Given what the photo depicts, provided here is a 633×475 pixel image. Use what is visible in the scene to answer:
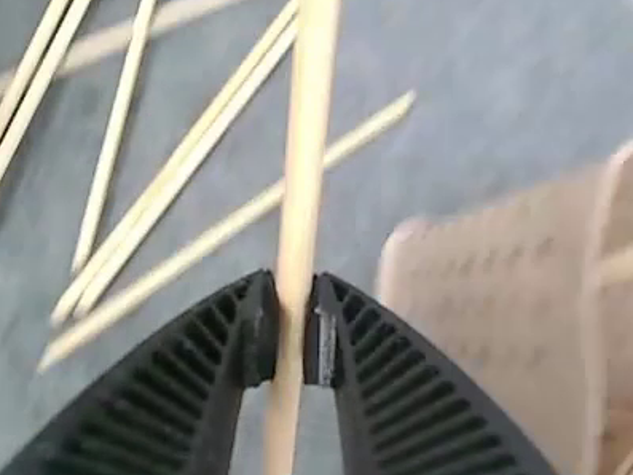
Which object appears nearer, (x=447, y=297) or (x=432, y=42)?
(x=447, y=297)

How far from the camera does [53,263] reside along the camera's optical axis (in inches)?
11.41

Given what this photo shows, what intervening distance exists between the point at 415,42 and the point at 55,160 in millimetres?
175

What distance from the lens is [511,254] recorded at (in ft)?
0.742

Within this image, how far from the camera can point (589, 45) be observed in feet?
1.241

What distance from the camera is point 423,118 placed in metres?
0.342

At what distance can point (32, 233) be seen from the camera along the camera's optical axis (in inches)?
11.37

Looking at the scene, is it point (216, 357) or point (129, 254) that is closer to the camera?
point (216, 357)

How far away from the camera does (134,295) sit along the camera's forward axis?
297 millimetres

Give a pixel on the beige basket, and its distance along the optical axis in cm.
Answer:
[506, 278], 22.5 cm

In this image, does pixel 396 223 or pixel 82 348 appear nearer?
pixel 82 348

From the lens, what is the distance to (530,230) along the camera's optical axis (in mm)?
218

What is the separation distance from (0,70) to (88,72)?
0.033m

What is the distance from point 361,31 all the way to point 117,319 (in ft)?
0.560

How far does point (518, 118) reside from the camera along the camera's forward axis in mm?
360

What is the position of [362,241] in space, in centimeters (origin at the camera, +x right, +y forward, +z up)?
(2.1, 32.7, -0.2)

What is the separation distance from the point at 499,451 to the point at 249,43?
0.262 meters

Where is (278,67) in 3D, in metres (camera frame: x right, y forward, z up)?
(-0.018, 0.325, 0.078)
